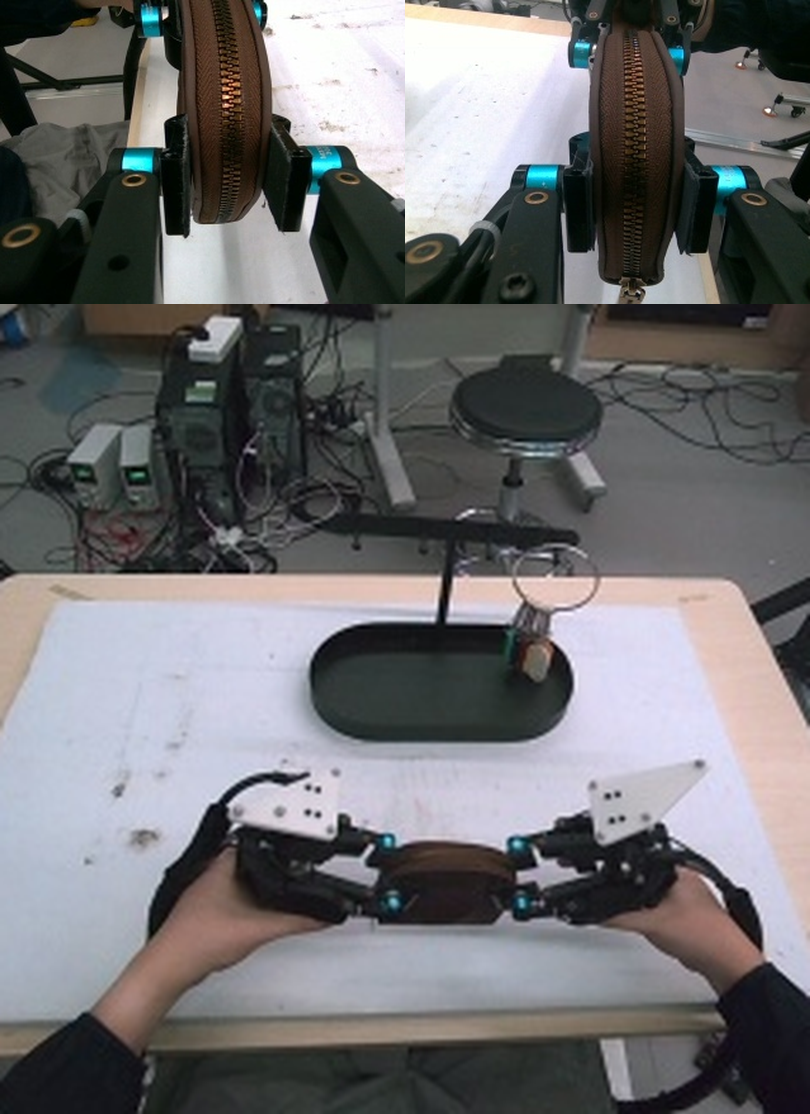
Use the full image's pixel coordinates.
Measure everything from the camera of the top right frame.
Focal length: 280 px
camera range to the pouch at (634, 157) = 80mm
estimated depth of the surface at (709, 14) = 273mm
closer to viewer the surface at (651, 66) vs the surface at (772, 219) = the surface at (772, 219)
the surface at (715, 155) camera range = 1282mm
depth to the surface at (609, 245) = 93mm
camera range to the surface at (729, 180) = 81mm
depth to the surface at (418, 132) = 252mm
